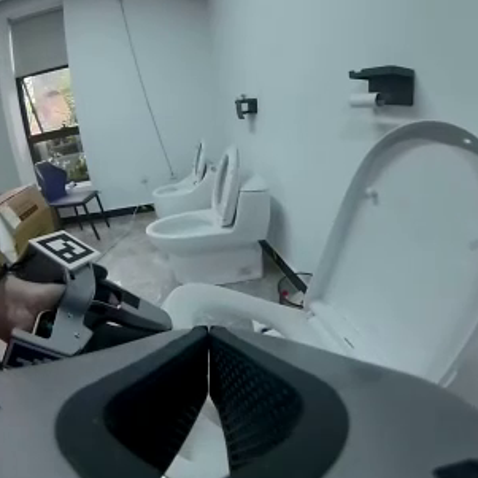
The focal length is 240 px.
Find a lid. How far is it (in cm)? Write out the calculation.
Position in the image: (226, 189)
Edge pixels: (221, 226), (231, 147)
Apparent size = √((231 - 221)² + (226 - 147)²) = 80 px
Physical size ≈ 45.1 cm
Distance from the camera = focal length × physical size / apparent size = 240 × 45.1 / 80 = 135.3 cm
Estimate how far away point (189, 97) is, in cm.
252.3
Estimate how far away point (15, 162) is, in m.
2.403
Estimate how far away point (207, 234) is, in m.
1.349
